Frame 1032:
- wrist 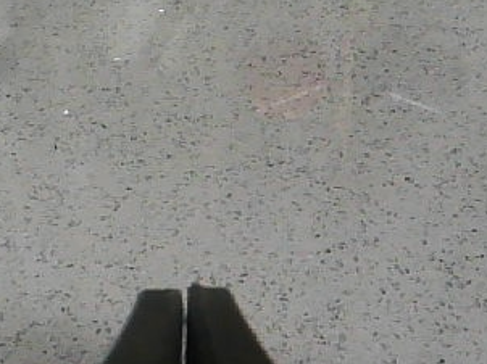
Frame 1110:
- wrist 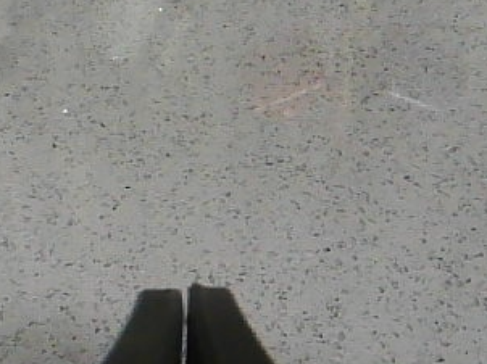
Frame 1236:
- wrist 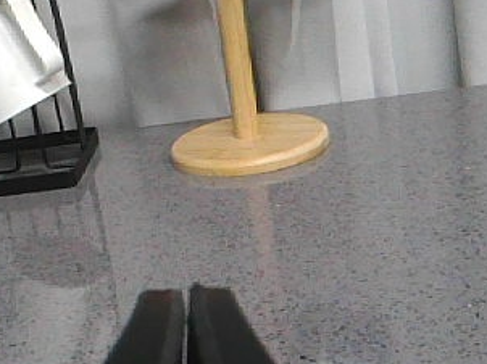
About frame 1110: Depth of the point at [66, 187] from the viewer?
348 mm.
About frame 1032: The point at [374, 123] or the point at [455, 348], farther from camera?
The point at [374, 123].
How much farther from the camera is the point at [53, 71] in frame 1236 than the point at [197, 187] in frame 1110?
257 mm.
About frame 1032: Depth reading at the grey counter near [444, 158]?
369 mm.
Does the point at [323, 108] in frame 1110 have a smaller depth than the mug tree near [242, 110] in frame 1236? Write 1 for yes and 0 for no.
1
